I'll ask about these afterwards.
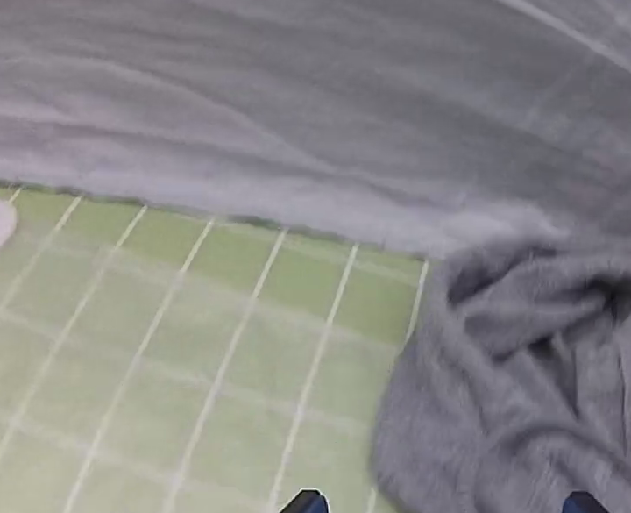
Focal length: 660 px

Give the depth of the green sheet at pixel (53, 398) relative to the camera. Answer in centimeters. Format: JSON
{"estimate_cm": 25.8}
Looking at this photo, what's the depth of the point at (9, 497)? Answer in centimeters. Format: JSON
{"estimate_cm": 22.5}
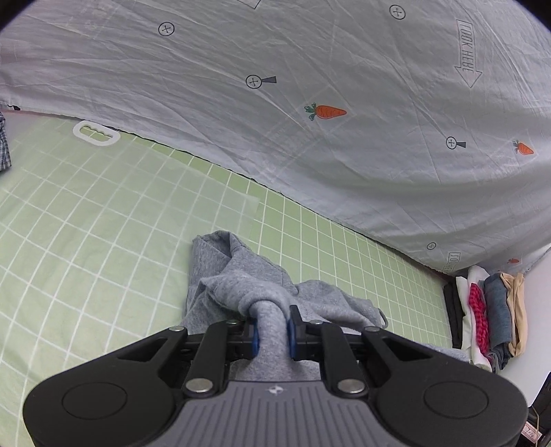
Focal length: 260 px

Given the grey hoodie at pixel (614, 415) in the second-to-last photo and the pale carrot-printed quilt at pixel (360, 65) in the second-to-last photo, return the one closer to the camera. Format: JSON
{"estimate": "grey hoodie"}
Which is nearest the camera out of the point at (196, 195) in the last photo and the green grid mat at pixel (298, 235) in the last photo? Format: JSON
{"estimate": "point at (196, 195) in the last photo"}
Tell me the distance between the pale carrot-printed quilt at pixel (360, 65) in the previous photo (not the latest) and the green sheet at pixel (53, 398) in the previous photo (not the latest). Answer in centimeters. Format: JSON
{"estimate_cm": 21.0}
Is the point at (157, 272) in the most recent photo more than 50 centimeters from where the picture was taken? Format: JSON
{"estimate": false}
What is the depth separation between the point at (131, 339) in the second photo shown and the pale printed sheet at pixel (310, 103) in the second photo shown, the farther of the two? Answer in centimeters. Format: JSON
{"estimate_cm": 17.9}
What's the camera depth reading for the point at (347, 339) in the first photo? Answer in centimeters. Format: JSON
{"estimate_cm": 29.9}
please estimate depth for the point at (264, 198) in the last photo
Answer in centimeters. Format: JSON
{"estimate_cm": 46.7}
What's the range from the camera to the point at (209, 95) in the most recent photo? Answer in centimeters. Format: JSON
{"estimate_cm": 38.7}
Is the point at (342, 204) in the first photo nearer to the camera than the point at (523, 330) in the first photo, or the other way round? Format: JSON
{"estimate": "point at (523, 330) in the first photo"}
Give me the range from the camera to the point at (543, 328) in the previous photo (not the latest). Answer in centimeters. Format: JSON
{"estimate_cm": 27.7}
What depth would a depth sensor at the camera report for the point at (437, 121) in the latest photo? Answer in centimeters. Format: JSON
{"estimate_cm": 38.6}
